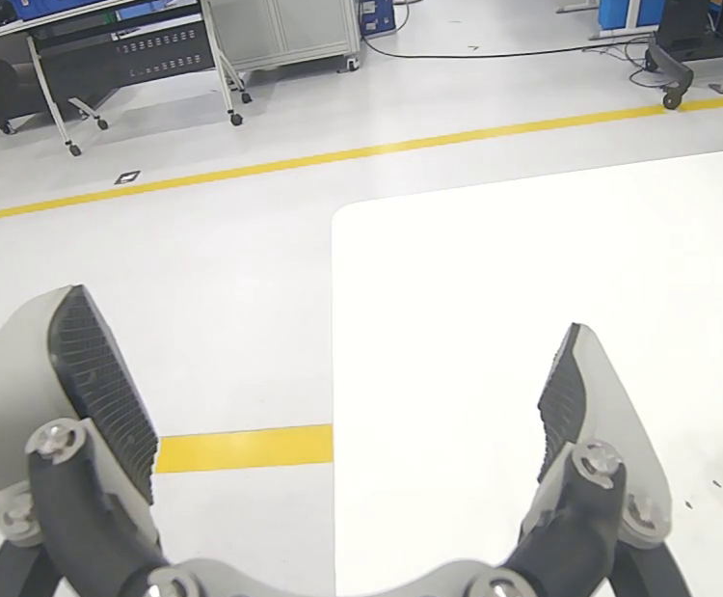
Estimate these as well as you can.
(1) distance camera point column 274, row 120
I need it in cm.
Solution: 277 cm
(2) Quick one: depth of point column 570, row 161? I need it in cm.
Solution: 194 cm
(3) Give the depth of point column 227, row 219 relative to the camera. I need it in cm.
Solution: 199 cm
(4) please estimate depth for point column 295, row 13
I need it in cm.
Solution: 299 cm
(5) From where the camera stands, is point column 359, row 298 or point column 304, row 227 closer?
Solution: Point column 359, row 298
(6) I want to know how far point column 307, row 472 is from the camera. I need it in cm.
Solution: 110 cm
